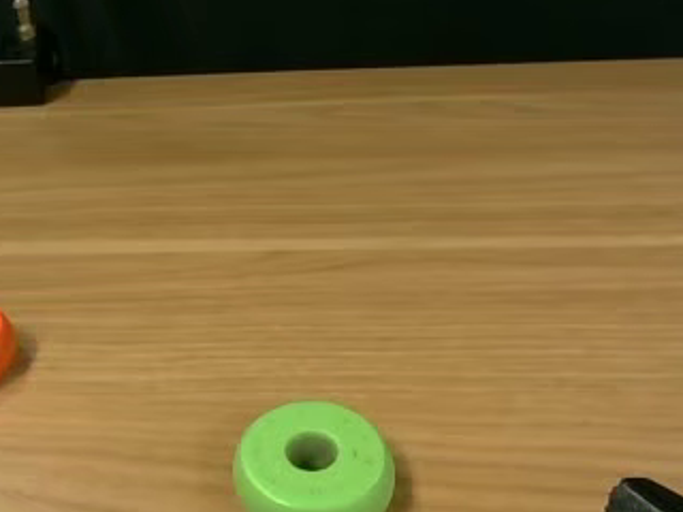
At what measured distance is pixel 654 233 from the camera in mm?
429

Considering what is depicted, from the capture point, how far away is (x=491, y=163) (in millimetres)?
489

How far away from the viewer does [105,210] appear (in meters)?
0.447

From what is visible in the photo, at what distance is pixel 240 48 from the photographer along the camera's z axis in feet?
2.381

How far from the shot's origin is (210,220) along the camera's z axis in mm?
437

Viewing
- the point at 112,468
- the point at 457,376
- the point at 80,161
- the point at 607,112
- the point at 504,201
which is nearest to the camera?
the point at 112,468

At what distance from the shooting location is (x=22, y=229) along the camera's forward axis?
16.93 inches

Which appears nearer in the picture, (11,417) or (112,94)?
(11,417)

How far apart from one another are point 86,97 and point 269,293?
27.8cm

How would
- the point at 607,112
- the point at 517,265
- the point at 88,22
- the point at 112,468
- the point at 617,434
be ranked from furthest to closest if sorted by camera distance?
the point at 88,22
the point at 607,112
the point at 517,265
the point at 617,434
the point at 112,468

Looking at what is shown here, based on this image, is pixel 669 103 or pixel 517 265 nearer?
pixel 517 265

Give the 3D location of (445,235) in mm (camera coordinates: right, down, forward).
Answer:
(49, -10, 426)

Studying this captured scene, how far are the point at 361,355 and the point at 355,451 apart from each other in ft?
0.247

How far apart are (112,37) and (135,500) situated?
0.538 meters

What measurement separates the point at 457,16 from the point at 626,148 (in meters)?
0.257

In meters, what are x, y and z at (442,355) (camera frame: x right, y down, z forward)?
(0.040, 0.040, 0.352)

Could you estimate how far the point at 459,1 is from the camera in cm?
70.2

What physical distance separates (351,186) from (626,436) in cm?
20.5

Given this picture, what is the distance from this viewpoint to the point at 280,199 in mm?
456

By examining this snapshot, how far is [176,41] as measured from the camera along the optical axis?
72.2cm

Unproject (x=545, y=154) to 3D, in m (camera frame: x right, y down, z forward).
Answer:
(0.114, -0.059, 0.498)
